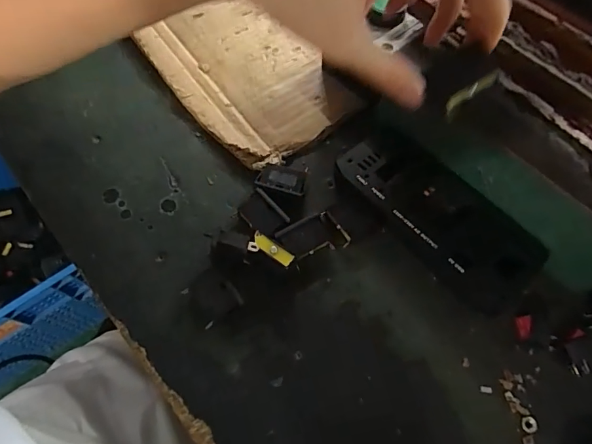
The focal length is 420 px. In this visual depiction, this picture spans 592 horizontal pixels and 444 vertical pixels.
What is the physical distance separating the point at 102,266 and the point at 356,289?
0.17 metres

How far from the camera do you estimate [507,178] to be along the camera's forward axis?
0.27 m

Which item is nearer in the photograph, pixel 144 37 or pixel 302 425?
pixel 302 425

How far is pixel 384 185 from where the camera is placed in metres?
0.29

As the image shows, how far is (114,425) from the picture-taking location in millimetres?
326

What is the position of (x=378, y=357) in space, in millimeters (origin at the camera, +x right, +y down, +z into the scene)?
(52, 85, 265)

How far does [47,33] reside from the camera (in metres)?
0.24

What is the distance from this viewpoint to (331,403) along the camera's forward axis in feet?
0.83

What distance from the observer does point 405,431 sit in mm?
246

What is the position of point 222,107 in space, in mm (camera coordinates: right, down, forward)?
(-60, -93, 343)

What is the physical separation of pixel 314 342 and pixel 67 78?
0.30 m

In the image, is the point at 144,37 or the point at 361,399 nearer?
the point at 361,399

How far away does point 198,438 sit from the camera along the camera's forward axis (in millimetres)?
243

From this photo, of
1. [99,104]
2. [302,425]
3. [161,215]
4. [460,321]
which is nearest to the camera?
[302,425]

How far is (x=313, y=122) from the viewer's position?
33.8 centimetres

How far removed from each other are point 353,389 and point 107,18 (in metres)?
0.26

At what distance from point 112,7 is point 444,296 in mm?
261

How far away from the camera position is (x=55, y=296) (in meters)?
0.79

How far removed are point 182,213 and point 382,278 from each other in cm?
15.0

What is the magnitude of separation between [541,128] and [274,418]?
23.6 cm

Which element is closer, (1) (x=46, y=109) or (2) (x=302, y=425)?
(2) (x=302, y=425)

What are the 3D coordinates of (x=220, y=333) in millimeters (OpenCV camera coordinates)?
(-49, 71, 268)

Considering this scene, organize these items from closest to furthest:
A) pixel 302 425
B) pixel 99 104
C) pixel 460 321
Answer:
pixel 302 425, pixel 460 321, pixel 99 104
